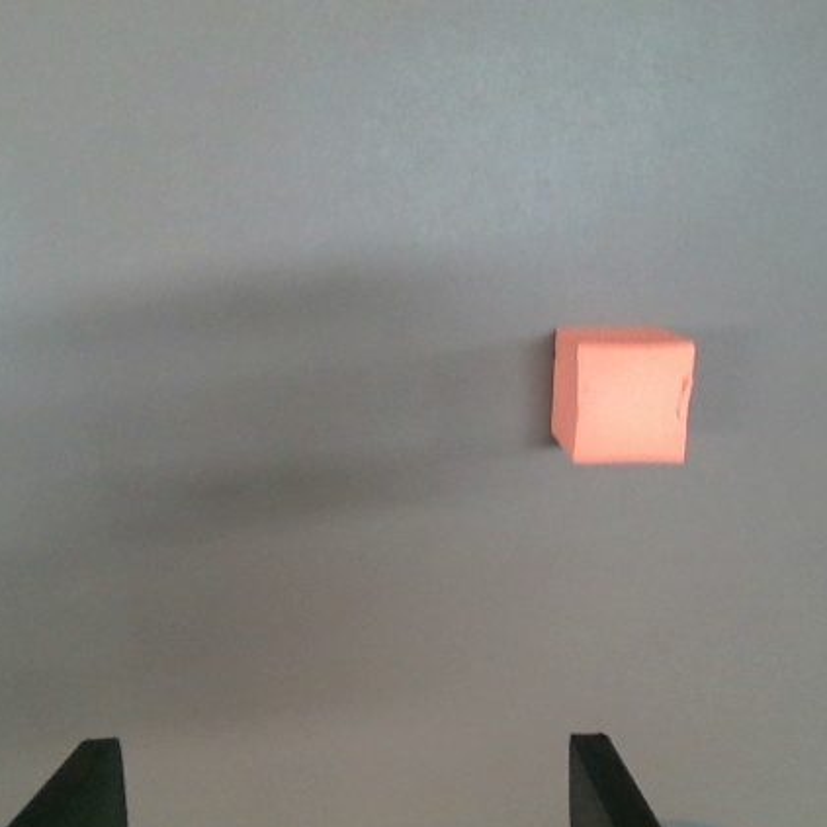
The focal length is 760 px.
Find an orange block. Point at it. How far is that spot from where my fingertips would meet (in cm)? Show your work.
Where the fingertips would meet: pixel (348, 747), depth ~ 16.4 cm
Orange block: pixel (620, 376), depth ~ 39.3 cm
Ahead = object depth - fingertip depth = 39.3 - 16.4 = 22.9 cm
Right of the fingertips ~ 12.6 cm
Down from the fingertips ~ -11.0 cm
Straight-line distance = sqrt(ahead**2 + right**2 + down**2) = sqrt(22.9**2 + 12.6**2 + (-11.0)**2) = 28.4 cm
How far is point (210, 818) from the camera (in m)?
0.55
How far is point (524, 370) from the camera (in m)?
0.44
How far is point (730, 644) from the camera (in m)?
0.49
